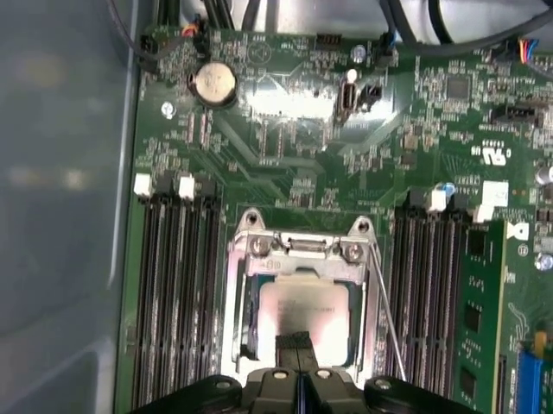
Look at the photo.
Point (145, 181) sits 155 millimeters from the camera.
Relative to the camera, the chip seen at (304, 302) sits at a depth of 164 millimeters.
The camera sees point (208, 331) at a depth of 170 millimeters.
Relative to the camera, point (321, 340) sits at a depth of 162 millimeters.
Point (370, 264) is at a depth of 170 millimeters.
